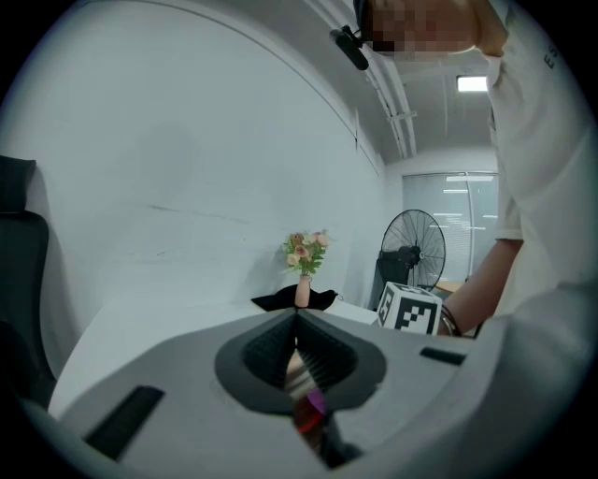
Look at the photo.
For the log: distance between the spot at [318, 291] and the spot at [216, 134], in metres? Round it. 0.96 m.
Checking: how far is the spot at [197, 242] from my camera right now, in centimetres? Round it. 40 cm.
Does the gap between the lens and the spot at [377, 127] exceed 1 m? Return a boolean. True
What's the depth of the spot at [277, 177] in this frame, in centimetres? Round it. 60 cm.
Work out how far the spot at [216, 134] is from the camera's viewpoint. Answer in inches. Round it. 15 in.
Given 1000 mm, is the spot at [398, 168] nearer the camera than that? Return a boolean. False
